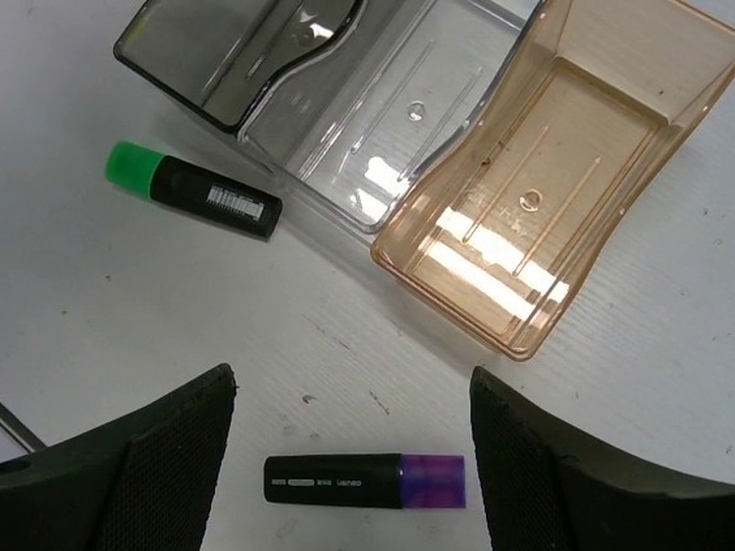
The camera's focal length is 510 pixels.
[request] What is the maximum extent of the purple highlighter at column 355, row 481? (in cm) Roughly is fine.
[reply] Physically, the purple highlighter at column 355, row 481 is about 10 cm in length.
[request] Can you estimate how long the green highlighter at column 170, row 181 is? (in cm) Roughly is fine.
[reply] In the real world, the longest dimension of the green highlighter at column 170, row 181 is about 11 cm.
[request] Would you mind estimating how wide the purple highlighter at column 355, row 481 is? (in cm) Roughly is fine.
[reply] The real-world width of the purple highlighter at column 355, row 481 is close to 3 cm.
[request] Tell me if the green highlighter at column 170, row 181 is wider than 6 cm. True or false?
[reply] false
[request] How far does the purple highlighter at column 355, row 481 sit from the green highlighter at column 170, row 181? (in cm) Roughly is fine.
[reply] The direct distance between the green highlighter at column 170, row 181 and the purple highlighter at column 355, row 481 works out to 19 cm.
